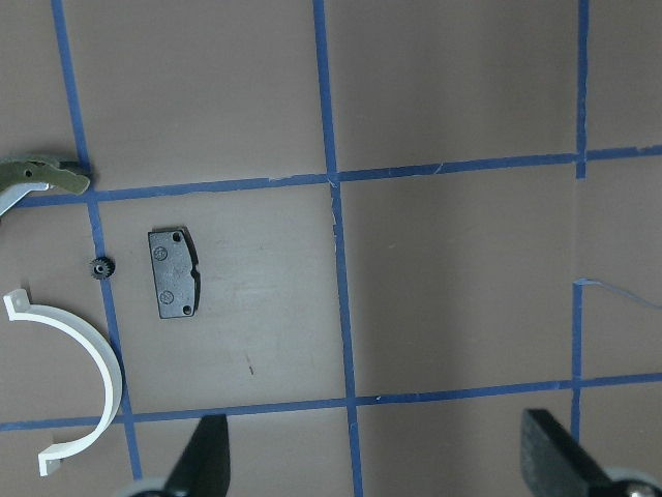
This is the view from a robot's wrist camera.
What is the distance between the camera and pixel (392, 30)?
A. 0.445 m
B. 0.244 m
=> A
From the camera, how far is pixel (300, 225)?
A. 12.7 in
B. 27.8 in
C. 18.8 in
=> C
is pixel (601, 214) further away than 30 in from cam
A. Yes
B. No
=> B
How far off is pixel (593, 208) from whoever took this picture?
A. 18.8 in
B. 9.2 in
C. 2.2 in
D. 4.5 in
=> A
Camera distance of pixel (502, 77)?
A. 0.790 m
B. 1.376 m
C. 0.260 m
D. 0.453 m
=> D
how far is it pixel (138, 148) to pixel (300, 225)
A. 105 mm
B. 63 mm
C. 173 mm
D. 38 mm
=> C
